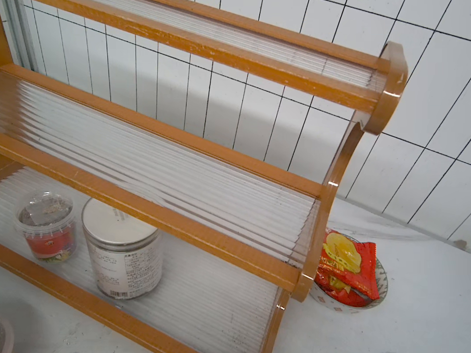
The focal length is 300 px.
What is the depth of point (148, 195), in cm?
29.6
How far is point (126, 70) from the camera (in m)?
0.695
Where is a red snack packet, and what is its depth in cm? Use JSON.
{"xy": [348, 258], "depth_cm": 41.9}
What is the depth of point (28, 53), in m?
0.774
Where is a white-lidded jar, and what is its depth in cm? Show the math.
Location: (123, 242)
Endpoints: (89, 253), (159, 237)
Size in the image = √((159 − 89)² + (253 − 237)²) = 72 px
Real size ≈ 7.5 cm
Depth = focal length × real size / size in the image = 300 × 7.5 / 72 = 31.2 cm
